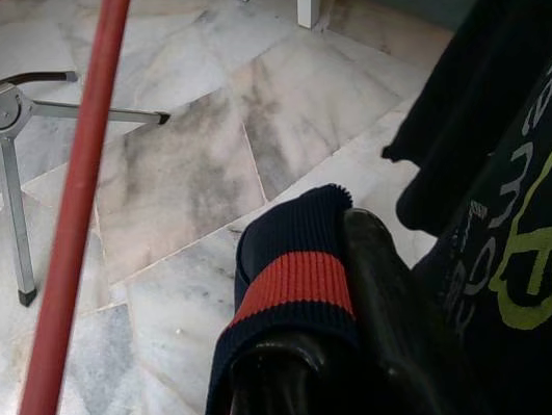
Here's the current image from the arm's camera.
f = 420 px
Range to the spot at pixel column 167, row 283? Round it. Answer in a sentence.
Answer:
The spot at pixel column 167, row 283 lies at roughly 76 cm from the camera.
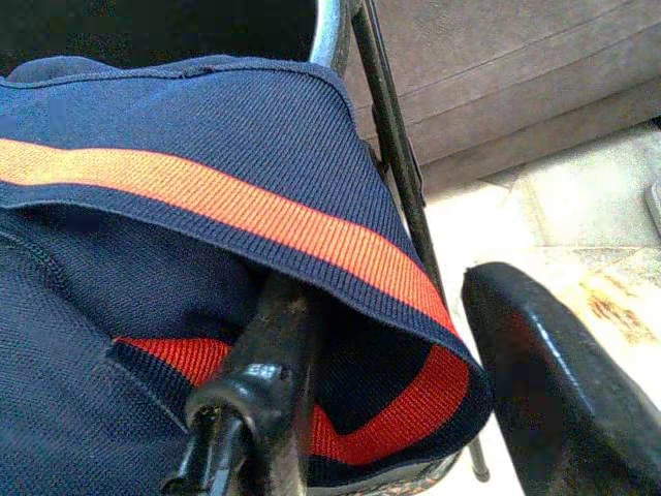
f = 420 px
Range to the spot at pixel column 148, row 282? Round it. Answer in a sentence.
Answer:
The spot at pixel column 148, row 282 lies at roughly 9 cm from the camera.
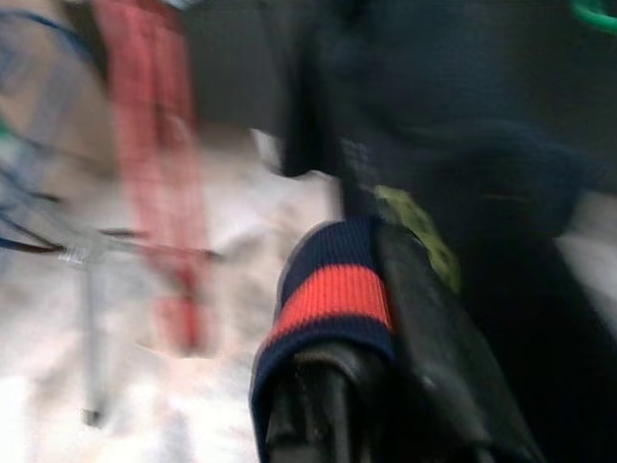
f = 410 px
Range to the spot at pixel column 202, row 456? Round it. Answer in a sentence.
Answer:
The spot at pixel column 202, row 456 lies at roughly 78 cm from the camera.
